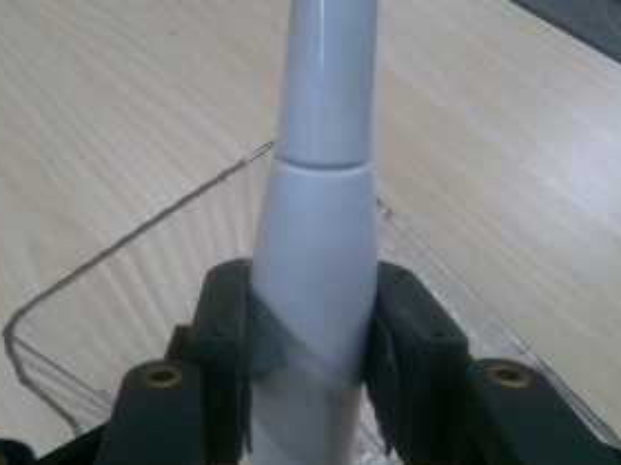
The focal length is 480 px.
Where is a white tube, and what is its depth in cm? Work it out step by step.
Pixel: (316, 260)
Edges: (253, 265), (375, 265)
Size in pixels = 375 − 253 = 122 px
True size ≈ 2.2 cm
Distance = focal length × true size / size in pixels = 480 × 2.2 / 122 = 8.7 cm
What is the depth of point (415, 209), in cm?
25.7
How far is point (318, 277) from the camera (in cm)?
8.2
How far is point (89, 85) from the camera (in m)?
0.30
